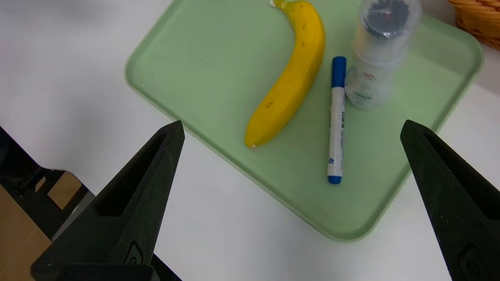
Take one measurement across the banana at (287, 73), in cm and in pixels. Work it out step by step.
Real span ≈ 16.4 cm
Edges: (276, 134), (302, 0)
Apparent span = √((302 − 276)² + (134 − 0)²) = 136 px
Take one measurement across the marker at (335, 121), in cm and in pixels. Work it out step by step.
Real span ≈ 14.4 cm
Edges: (334, 184), (338, 56)
Apparent span = √((338 − 334)² + (184 − 56)²) = 128 px
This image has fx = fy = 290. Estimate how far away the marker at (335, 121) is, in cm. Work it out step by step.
Depth = focal length × real span ÷ apparent span = 290 × 14.4 ÷ 128 = 32.6 cm
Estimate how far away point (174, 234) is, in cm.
34.0
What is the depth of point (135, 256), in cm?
7.6
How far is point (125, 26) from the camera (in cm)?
42.9
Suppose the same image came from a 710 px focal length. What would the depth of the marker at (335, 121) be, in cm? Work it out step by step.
Depth = focal length × real span ÷ apparent span = 710 × 14.4 ÷ 128 = 79.9 cm
